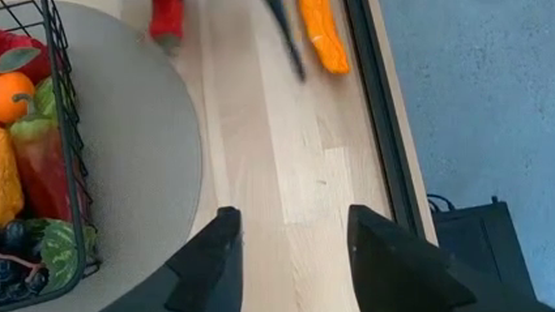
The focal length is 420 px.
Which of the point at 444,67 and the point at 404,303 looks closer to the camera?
the point at 404,303

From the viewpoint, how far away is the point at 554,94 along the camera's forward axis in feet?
4.387

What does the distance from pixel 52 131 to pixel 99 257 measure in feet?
0.415

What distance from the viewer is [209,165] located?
41.0cm

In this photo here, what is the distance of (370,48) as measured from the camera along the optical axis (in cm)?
43.8

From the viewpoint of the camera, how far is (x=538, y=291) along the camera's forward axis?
3.896 feet

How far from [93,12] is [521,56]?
4.394ft

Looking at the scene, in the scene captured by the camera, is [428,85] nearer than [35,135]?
No

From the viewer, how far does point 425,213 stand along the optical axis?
39.2cm

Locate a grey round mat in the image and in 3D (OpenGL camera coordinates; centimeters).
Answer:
(146, 162), at (-12.9, -0.6, -40.6)

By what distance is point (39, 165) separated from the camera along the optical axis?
0.323m

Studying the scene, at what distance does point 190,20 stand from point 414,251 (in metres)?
0.424

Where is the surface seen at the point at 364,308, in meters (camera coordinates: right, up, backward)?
(0.019, -0.033, -0.093)

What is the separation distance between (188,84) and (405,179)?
0.234m

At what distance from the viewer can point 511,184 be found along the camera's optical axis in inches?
49.45

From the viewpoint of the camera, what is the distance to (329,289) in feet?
1.260

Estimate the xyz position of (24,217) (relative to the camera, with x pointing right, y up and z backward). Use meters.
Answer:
(-0.212, -0.051, -0.335)

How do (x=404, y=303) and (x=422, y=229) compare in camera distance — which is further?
(x=422, y=229)
